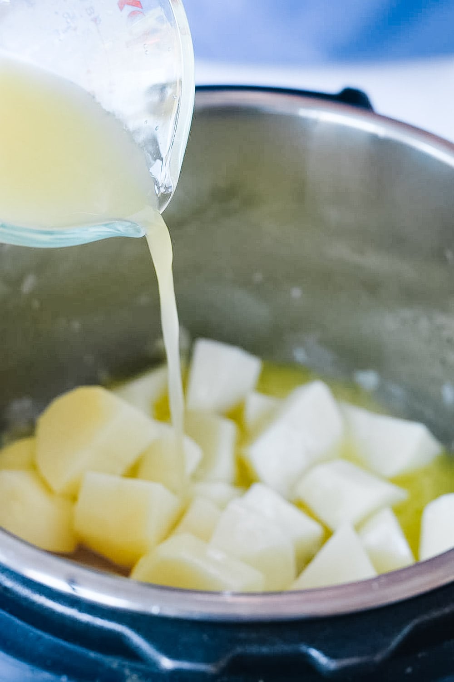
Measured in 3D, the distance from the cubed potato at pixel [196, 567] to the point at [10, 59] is 0.189m.
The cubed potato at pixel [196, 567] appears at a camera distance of 0.400m.
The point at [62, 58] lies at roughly 0.384m from the camera.
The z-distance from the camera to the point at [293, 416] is 0.535m.
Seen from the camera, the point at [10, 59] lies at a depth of 0.382m.
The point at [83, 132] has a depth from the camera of 0.391m.
